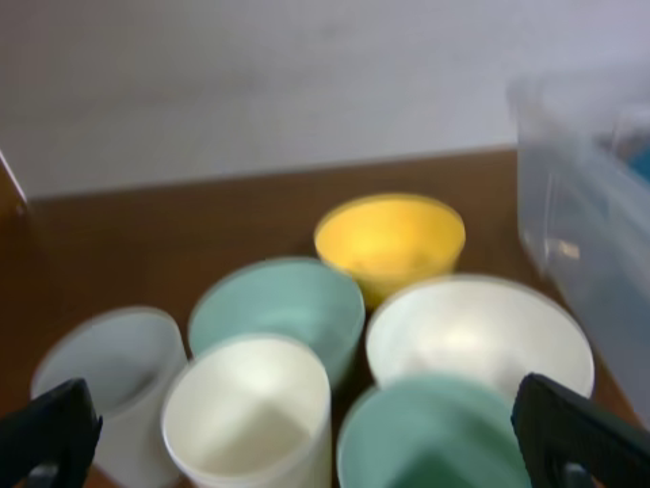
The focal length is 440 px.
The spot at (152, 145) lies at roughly 615 millimeters from the camera.
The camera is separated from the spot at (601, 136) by 373 millimeters.
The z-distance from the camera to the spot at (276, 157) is 613 millimeters.
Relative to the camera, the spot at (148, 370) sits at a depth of 270 millimeters.
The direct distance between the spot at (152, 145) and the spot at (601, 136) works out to 537 millimeters.
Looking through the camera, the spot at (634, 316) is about 233 millimeters away.
